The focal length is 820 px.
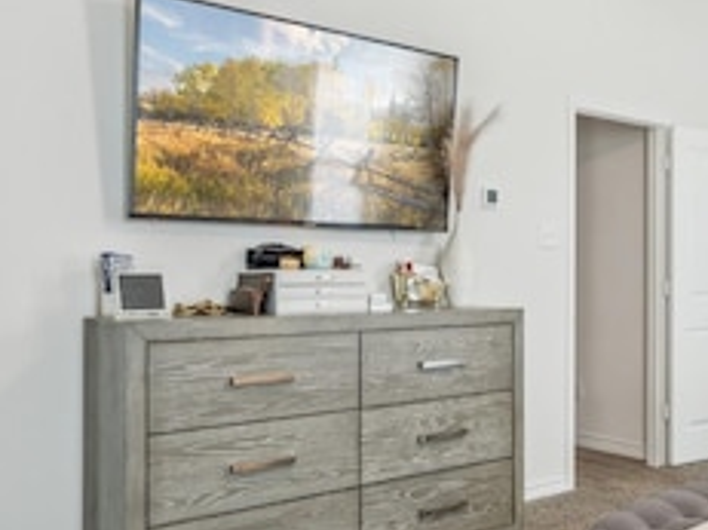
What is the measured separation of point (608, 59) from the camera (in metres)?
4.13

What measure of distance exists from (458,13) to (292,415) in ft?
6.53

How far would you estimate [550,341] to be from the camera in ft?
12.8

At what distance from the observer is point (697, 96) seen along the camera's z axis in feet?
14.8

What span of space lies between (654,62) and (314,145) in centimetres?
226

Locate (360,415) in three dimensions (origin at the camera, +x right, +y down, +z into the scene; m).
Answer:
(0.05, 0.51, 2.82)

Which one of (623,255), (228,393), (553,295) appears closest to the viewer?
(228,393)

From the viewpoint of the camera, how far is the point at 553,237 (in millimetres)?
3929

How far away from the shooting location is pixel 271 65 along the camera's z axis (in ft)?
9.95

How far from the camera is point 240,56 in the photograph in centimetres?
298

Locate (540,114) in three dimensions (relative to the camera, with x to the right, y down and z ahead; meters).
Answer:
(0.94, -0.73, 3.89)

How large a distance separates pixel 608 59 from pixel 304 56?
6.08 feet

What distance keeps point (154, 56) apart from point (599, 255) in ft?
9.85

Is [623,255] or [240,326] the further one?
[623,255]

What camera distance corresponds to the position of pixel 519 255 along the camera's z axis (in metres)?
3.82

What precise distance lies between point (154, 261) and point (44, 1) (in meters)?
0.88

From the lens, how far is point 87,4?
2.89 m

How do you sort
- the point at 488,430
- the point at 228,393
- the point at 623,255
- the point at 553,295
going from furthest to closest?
the point at 623,255 > the point at 553,295 > the point at 488,430 > the point at 228,393

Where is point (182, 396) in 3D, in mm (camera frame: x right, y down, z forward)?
(-469, 390, 2527)

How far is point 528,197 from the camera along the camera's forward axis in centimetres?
384

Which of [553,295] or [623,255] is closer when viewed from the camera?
[553,295]

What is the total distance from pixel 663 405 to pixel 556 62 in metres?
1.97

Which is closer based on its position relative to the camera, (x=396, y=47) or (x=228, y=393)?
(x=228, y=393)
